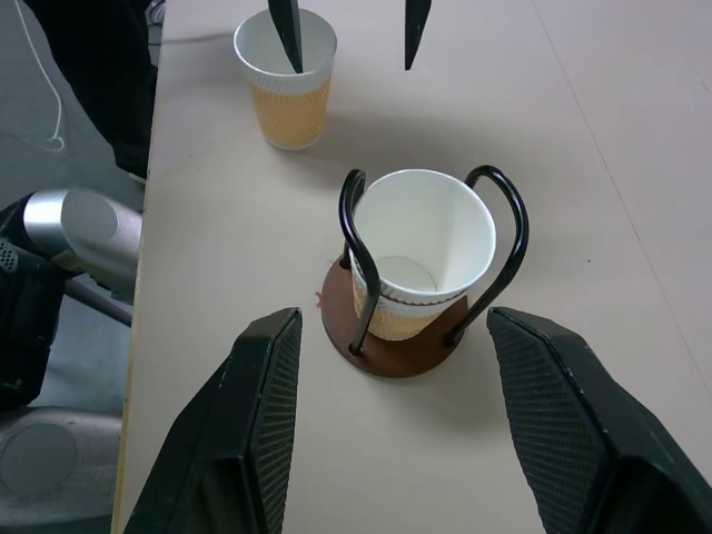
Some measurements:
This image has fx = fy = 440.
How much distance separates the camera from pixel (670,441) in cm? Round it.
6
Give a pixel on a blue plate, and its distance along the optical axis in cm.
not in view
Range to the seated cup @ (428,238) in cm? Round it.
27
